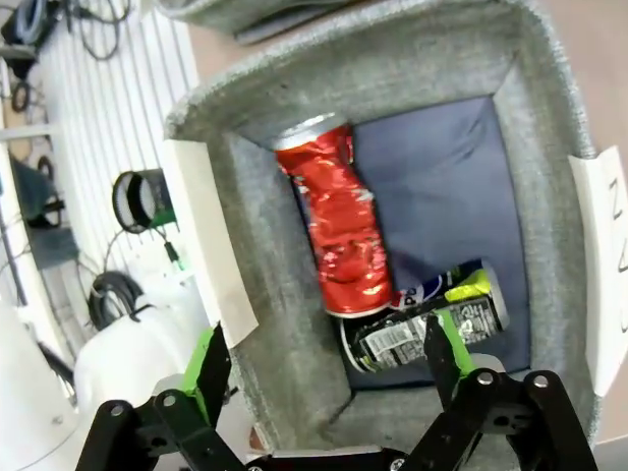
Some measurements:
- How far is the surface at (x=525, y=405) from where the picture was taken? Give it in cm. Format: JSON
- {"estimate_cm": 8.3}
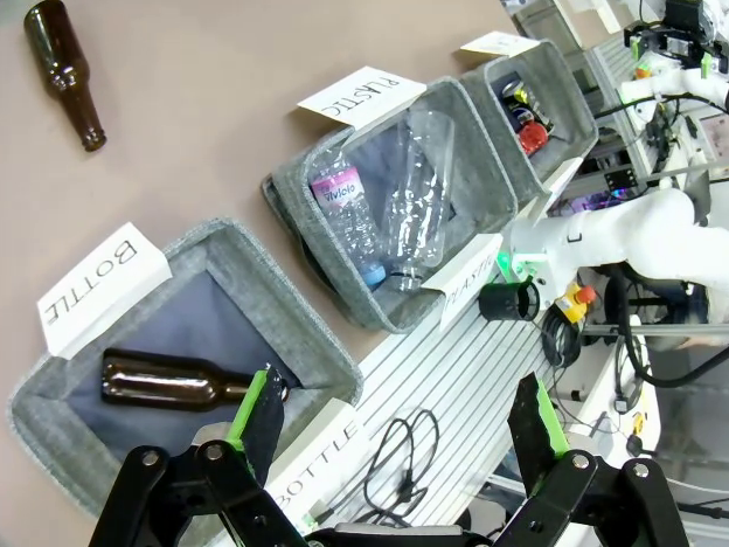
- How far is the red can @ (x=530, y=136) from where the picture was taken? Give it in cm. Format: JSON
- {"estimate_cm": 72.4}
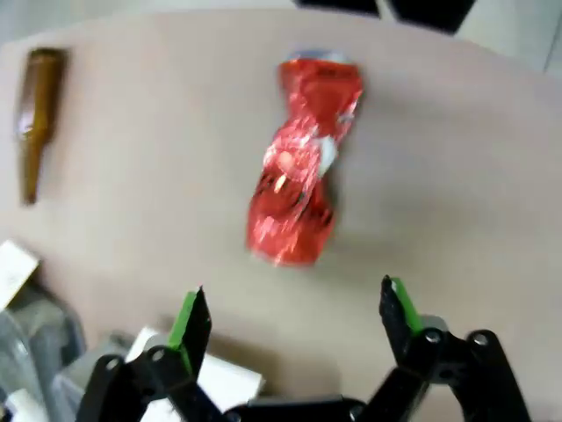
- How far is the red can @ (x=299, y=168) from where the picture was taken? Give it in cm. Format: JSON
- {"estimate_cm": 20.1}
